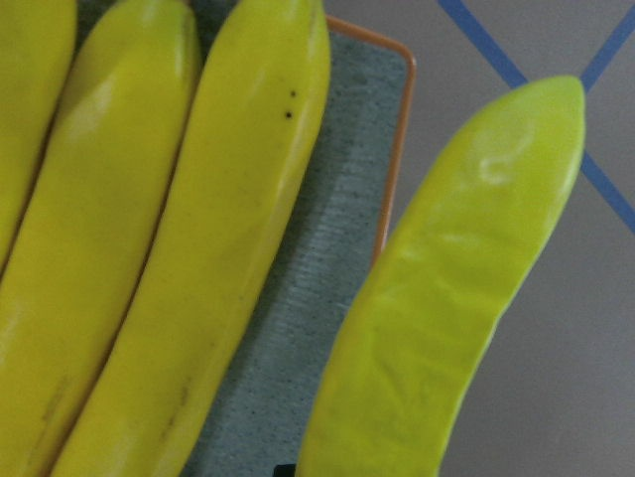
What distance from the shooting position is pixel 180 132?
5.31 inches

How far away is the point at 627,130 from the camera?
0.277m

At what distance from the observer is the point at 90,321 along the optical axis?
0.138m

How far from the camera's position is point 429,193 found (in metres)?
0.146

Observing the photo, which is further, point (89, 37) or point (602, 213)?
point (602, 213)

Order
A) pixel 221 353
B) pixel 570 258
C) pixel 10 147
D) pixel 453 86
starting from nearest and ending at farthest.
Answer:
pixel 10 147
pixel 221 353
pixel 453 86
pixel 570 258

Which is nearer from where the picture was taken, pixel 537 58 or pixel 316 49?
pixel 316 49

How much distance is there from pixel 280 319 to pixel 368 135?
75 mm

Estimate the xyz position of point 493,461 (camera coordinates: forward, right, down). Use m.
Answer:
(0.286, 0.110, 0.138)

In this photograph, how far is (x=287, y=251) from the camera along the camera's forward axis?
17.1 centimetres

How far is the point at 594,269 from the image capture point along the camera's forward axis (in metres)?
0.287

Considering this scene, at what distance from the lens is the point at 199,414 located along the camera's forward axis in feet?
0.491

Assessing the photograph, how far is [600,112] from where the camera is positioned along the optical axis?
0.882 ft

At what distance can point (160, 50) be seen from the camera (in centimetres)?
12.5

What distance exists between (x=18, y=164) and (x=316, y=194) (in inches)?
3.62

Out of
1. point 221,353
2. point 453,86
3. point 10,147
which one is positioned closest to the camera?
point 10,147

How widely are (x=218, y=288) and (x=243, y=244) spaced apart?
0.050ft

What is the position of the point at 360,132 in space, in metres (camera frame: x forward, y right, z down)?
(0.164, 0.015, -0.038)

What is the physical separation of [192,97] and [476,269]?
10.0cm

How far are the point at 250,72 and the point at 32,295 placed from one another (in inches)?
3.57

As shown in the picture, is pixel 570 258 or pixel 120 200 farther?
pixel 570 258

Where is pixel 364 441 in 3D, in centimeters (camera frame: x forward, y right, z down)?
(13.8, 1.4, 6.0)
